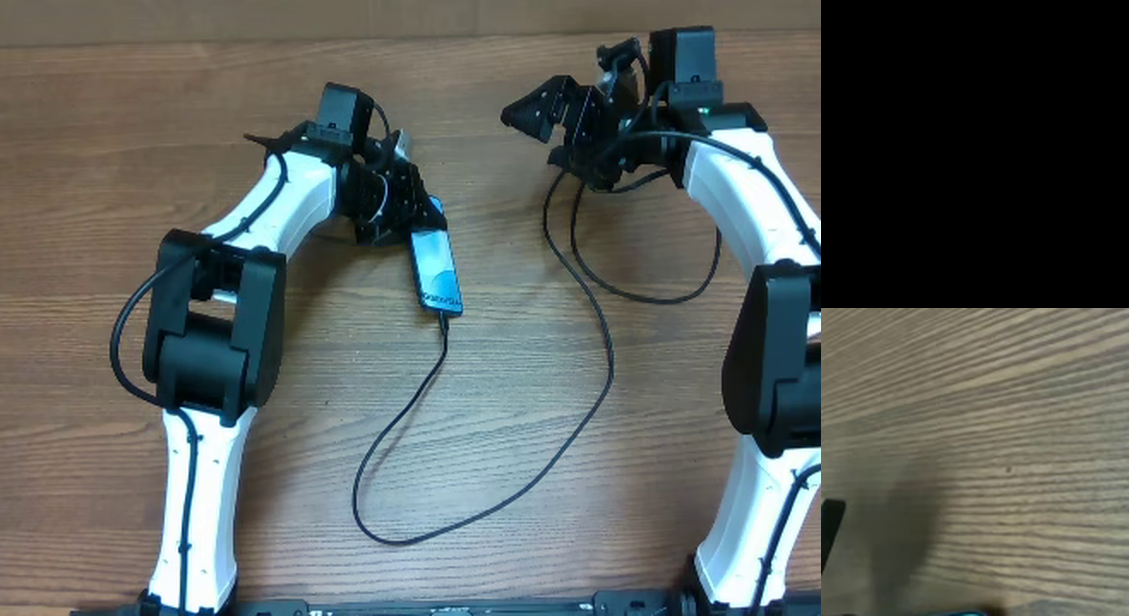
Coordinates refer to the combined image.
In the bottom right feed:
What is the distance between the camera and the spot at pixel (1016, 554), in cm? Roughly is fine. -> 25 cm
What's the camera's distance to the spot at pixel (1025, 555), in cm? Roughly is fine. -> 24 cm
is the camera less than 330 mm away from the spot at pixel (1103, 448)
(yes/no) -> yes
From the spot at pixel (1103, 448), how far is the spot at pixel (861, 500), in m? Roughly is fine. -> 0.17 m
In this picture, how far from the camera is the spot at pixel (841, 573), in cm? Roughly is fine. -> 35 cm
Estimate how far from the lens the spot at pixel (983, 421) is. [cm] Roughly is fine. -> 26 cm
